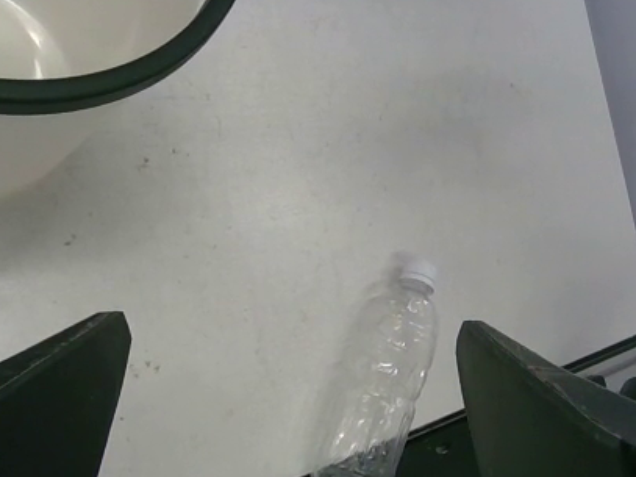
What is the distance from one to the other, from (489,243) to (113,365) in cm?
55.5

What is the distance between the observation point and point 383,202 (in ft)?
1.890

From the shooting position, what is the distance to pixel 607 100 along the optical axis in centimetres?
85.9

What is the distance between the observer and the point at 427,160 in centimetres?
61.6

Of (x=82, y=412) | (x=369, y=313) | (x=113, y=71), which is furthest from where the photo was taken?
(x=369, y=313)

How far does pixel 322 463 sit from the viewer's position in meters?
0.491

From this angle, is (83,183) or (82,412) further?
(83,183)

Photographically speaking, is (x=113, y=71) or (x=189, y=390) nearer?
(x=113, y=71)

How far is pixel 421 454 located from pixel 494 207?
0.269 meters

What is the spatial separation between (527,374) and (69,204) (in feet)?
1.262

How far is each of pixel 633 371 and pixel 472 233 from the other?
313mm

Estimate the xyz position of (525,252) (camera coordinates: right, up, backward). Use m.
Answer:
(0.228, -0.016, -0.675)

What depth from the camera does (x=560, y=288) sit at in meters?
0.698

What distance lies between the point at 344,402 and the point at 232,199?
19.4 cm

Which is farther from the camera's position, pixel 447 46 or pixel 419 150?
pixel 447 46

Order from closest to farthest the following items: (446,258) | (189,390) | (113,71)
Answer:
(113,71) → (189,390) → (446,258)

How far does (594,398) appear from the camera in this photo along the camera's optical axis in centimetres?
9.4

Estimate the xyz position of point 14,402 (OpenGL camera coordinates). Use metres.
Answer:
(-0.047, -0.025, -0.093)

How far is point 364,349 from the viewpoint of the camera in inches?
20.92

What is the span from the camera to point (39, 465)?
10.2 cm

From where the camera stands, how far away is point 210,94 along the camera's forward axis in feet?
1.631

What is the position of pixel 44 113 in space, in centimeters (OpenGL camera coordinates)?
(-8.8, 4.0, -19.6)

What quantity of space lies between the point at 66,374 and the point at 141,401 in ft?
1.111
